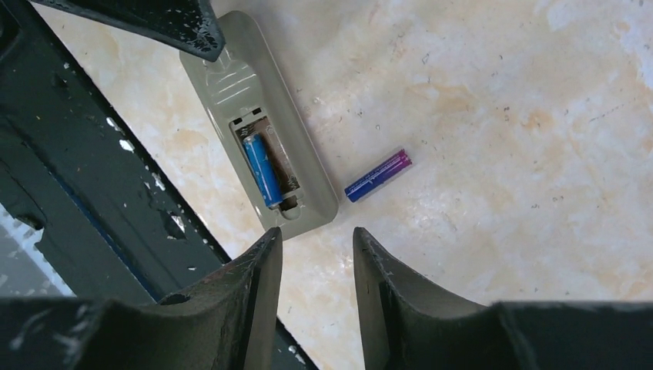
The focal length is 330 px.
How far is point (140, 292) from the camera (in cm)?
24.2
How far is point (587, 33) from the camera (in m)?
0.17
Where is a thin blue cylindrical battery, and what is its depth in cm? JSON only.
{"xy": [252, 142], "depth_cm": 19.1}
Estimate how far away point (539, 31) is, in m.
0.18
